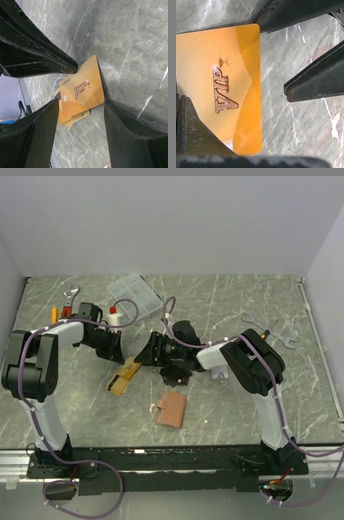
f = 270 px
Looking through the camera, the surface at 249,110 is about seven inches away.
The surface at 317,106 lies at roughly ten inches from the camera.
In camera coordinates, the surface at 282,17 has a depth of seven inches.
The photo places the surface at 226,12 at a depth of six inches.
